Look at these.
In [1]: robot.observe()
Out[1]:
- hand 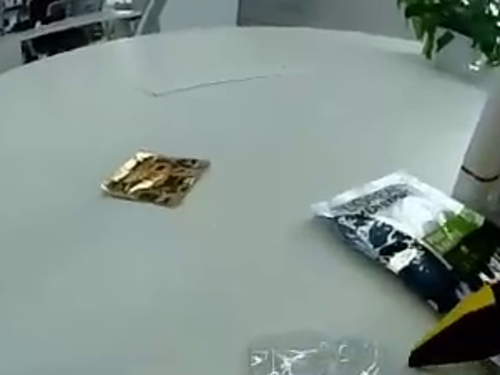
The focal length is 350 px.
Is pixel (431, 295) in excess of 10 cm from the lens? Yes
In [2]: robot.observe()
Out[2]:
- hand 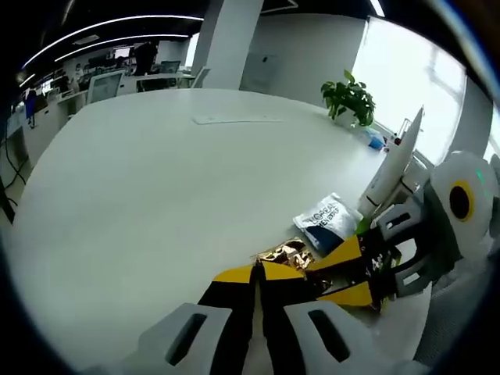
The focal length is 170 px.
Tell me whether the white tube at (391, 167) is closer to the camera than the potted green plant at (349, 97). Yes
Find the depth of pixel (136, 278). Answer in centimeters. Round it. 9 cm
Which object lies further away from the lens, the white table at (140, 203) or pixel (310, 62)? Pixel (310, 62)
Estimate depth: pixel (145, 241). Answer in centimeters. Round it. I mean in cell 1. 20 cm
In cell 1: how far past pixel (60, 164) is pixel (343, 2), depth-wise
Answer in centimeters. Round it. 240 cm
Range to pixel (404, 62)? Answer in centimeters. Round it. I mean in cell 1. 84 cm
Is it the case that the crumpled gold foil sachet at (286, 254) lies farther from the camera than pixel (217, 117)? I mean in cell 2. No
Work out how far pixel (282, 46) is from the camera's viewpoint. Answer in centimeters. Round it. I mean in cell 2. 223 cm
